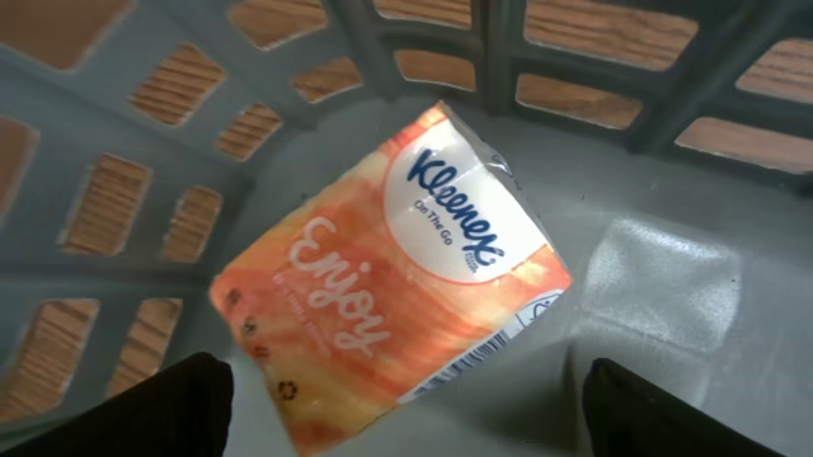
how much further forward from the jaw tips to the white printed label seen at column 464, row 230
Use cm. Just the number.
1.1
In the gripper frame, how far must I translate up or down so I'm aligned with the white printed label seen at column 464, row 230, in cm? Just the number. Count down as positive.
-3.2
What is the vertical displacement of the packet from the gripper axis in the end effector's frame, in cm? Just the number. Count down as positive.
-2.3
